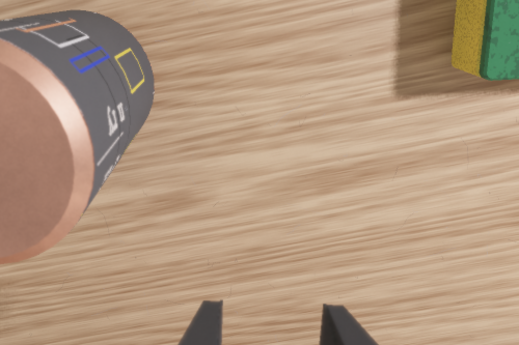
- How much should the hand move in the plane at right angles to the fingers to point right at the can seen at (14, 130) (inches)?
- left: 2.6 inches and up: 1.6 inches
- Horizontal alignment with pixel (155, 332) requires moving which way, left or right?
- left
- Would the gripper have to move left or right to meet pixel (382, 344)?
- right
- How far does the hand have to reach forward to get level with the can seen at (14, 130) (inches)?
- 0.9 inches
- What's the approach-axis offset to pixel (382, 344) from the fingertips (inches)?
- 5.9 inches
